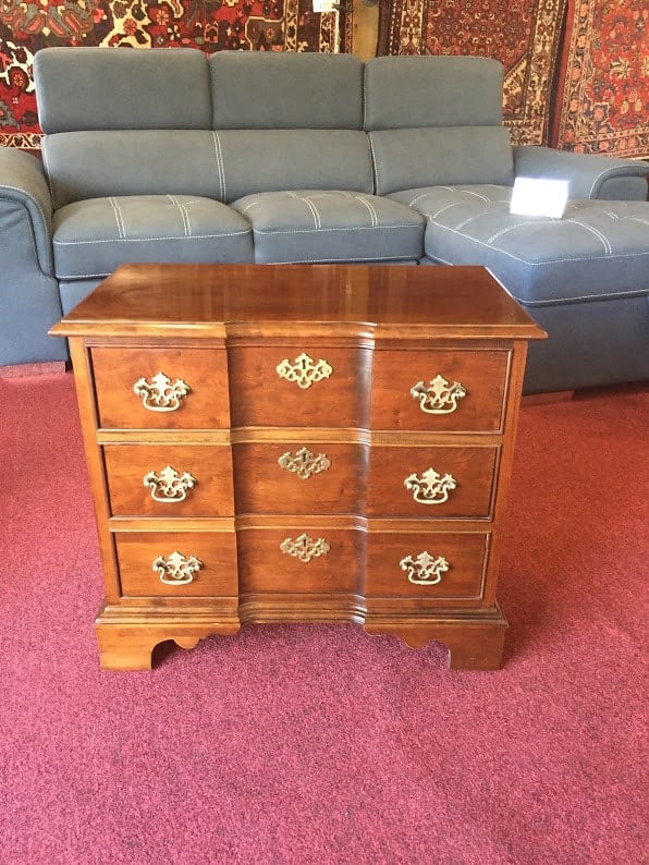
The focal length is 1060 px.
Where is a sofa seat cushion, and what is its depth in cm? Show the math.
Location: (145, 234)
Edges: (53, 239), (249, 228)
Size in pixels = √((249 − 53)² + (239 − 228)²) = 196 px
Real size ≈ 58.2 cm
Depth = focal length × real size ÷ size in pixels = 1060 × 58.2 ÷ 196 = 314.8 cm
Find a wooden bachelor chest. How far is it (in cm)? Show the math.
Location: (299, 448)
Edges: (86, 443), (509, 457)
Size in pixels = √((509 − 86)² + (457 − 443)²) = 423 px
Real size ≈ 81.4 cm
Depth = focal length × real size ÷ size in pixels = 1060 × 81.4 ÷ 423 = 204.0 cm
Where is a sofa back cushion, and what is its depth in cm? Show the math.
Location: (131, 162)
Edges: (46, 165), (218, 162)
Size in pixels = √((218 − 46)² + (165 − 162)²) = 172 px
Real size ≈ 57.8 cm
Depth = focal length × real size ÷ size in pixels = 1060 × 57.8 ÷ 172 = 356.2 cm
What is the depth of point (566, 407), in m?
3.094
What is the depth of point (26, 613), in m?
2.267
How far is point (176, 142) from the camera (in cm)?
362.7
